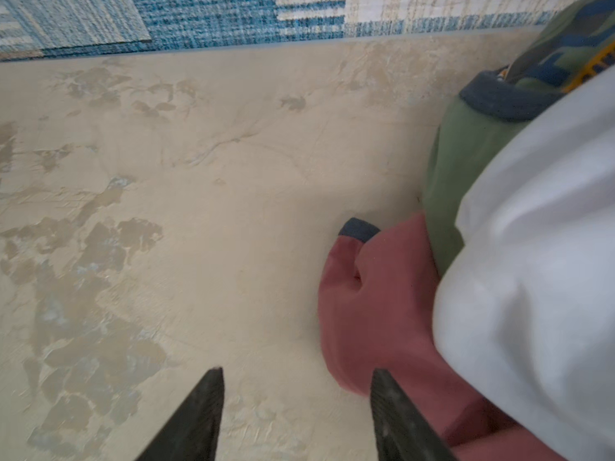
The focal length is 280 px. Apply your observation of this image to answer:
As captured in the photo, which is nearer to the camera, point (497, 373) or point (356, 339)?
point (497, 373)

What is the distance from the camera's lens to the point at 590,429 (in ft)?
0.29

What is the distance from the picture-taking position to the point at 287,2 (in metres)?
0.28

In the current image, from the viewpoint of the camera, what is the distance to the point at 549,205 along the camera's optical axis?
0.10 meters

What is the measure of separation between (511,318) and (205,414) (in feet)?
0.35

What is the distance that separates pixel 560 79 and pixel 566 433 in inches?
5.94

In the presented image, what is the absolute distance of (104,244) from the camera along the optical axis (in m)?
0.21

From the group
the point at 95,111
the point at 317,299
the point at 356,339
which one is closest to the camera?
the point at 356,339

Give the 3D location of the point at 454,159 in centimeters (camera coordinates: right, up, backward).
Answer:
(8.2, 3.7, -15.9)

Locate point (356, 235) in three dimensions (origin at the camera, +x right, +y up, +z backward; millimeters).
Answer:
(32, -4, -188)

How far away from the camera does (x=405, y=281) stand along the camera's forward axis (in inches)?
5.93

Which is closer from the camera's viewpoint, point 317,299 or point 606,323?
point 606,323

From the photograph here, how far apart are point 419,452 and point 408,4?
34.2 cm

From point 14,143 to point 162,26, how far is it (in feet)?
0.58

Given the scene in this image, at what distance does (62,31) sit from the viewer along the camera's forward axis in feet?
0.96

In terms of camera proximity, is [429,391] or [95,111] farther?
[95,111]

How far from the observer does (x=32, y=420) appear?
0.17m

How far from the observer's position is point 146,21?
0.29 m

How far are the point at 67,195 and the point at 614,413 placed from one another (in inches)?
13.06

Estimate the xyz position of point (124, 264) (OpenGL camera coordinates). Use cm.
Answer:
(-13.7, -2.4, -20.2)

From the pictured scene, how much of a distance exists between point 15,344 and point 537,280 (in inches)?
11.68

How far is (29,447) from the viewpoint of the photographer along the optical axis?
164 millimetres

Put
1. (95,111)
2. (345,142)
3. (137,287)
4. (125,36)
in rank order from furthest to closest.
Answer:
(125,36)
(95,111)
(345,142)
(137,287)
